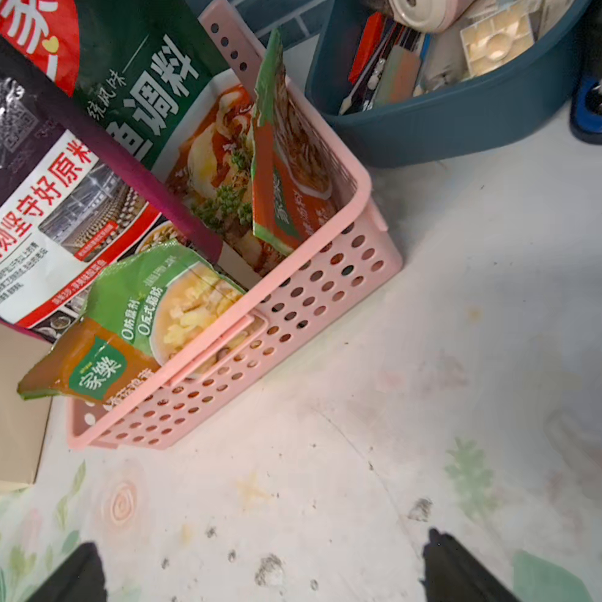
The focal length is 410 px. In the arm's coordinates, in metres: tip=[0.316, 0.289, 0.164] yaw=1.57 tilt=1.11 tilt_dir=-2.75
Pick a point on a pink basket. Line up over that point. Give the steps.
Pink basket: pixel (349, 257)
Spot straight below the gripper: (447, 566)
Error right in the image ~ -0.008 m
Error up in the image ~ 0.144 m
Image right, in the arm's axes = (cos(yaw), sin(yaw)) = (cos(1.57), sin(1.57)) = (0.001, 1.000)
Image up, in the arm's axes = (-sin(yaw), cos(yaw)) = (-1.000, 0.001)
Move = error right * image right + error up * image up = -0.008 * (0.001, 1.000) + 0.144 * (-1.000, 0.001) = (-0.144, -0.008) m
Target = tip + move = (0.316, 0.289) + (-0.144, -0.008) = (0.172, 0.281) m
Length of the move = sqrt((-0.144)**2 + (-0.008)**2) = 0.144 m
Lined up to begin with (within 0.02 m)? 0.144 >= 0.02, so no
